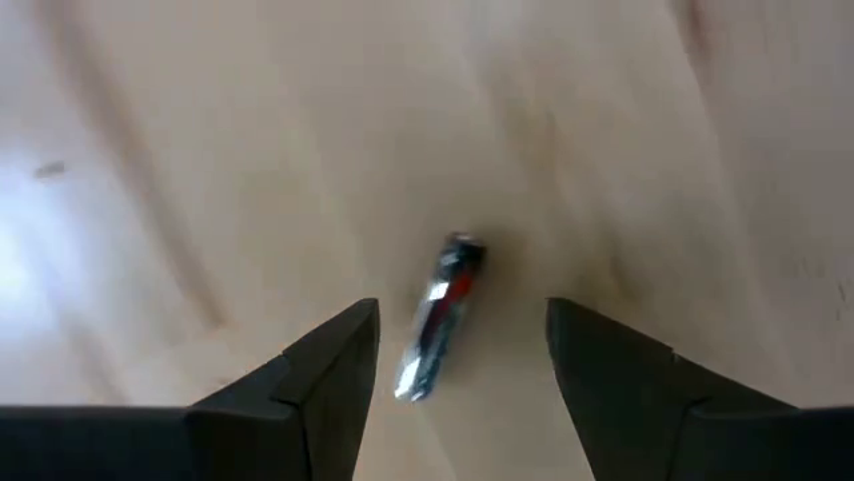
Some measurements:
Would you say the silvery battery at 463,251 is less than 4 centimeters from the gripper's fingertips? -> yes
